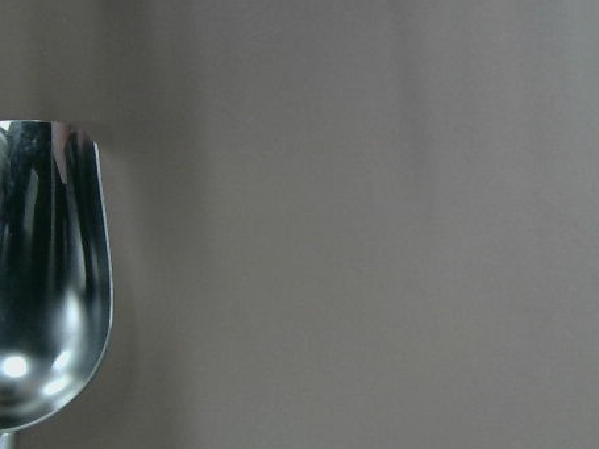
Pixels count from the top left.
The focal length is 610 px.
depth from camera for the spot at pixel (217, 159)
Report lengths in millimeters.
326
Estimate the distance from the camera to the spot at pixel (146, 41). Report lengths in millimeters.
325
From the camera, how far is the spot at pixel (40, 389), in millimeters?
289
